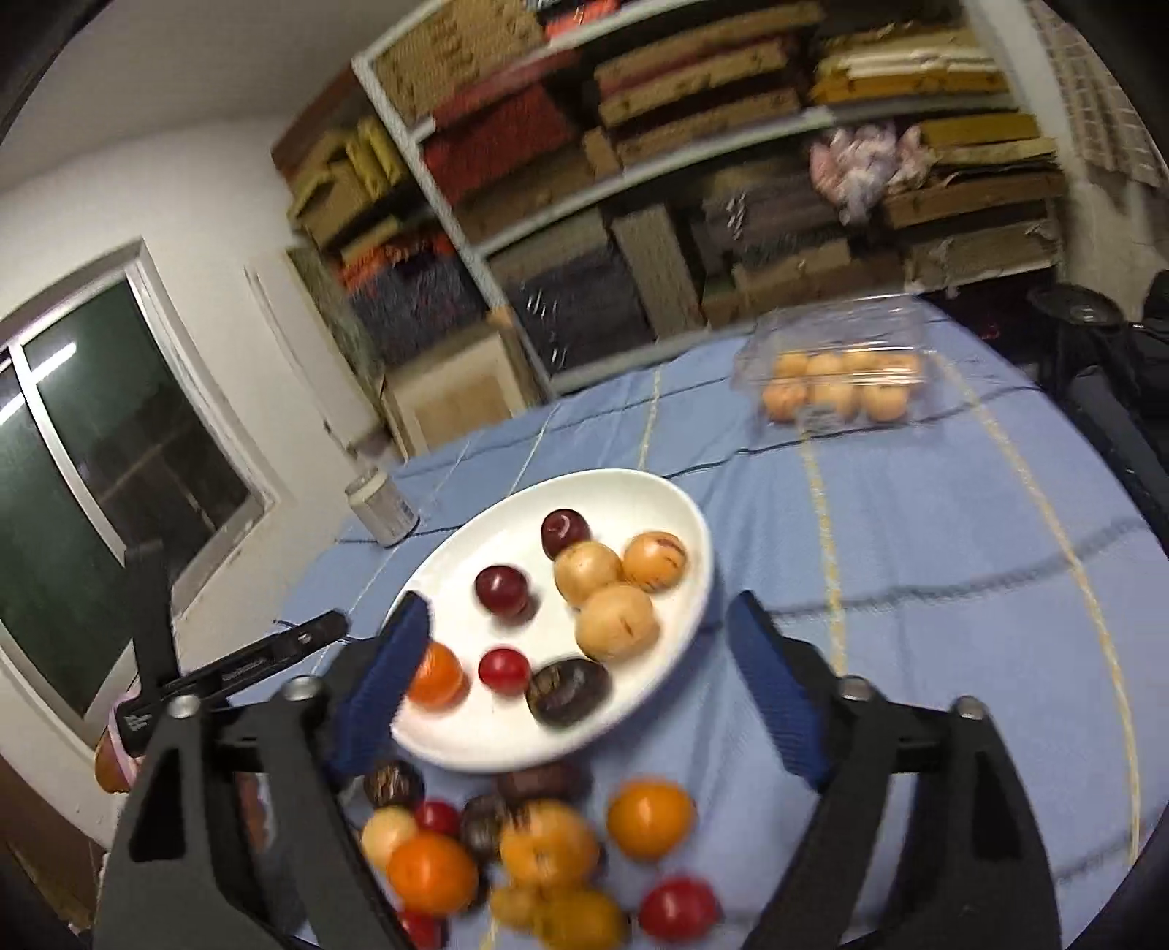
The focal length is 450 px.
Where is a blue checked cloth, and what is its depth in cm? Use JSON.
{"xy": [931, 605], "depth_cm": 17.3}
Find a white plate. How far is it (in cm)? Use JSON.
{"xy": [489, 734], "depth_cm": 23.2}
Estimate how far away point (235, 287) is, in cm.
113.9
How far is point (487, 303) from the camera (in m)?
1.409
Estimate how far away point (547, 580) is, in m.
0.337
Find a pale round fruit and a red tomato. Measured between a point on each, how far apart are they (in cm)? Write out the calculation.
Pale round fruit: pixel (582, 568), depth ≈ 27.4 cm
Red tomato: pixel (505, 671), depth ≈ 24.6 cm
Difference in the image plane ≈ 7.4 cm
Depth difference = 27.4 − 24.6 = 2.8 cm
Straight-line distance = √(difference in the image plane² + depth difference²) = √(7.4² + 2.8²) = 7.9 cm
